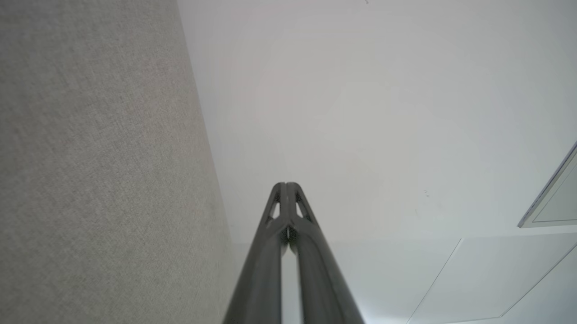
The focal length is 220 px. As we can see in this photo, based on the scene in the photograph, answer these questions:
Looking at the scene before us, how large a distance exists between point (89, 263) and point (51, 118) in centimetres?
10.6

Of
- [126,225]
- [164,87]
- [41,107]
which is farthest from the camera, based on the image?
[164,87]

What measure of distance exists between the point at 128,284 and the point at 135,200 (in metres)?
0.075

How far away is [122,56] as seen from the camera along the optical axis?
197mm

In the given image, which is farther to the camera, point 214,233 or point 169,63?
point 214,233

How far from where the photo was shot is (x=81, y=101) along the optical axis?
15.6 centimetres

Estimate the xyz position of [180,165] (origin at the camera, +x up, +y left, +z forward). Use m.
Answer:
(-0.016, 0.141, 0.293)

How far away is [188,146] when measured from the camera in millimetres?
321

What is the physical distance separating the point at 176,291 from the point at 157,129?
0.202 metres

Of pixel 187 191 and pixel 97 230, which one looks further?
pixel 187 191

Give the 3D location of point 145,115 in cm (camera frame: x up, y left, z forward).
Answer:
(3.9, 14.5, 22.7)

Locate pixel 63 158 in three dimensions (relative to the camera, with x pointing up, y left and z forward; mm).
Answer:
(-4, 148, 141)

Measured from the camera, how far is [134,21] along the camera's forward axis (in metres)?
0.215

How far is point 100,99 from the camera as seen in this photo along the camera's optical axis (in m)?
0.172

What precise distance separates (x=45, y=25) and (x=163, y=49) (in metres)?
0.145

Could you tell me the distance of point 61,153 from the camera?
0.460 ft

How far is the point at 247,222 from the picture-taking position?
750 mm

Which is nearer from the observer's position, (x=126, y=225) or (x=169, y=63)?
(x=126, y=225)

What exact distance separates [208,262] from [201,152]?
192 millimetres

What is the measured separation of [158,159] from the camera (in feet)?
0.804

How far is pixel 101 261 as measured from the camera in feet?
0.548

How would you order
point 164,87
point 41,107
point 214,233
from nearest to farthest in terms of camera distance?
point 41,107, point 164,87, point 214,233

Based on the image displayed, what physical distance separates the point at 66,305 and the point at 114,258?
4.3cm
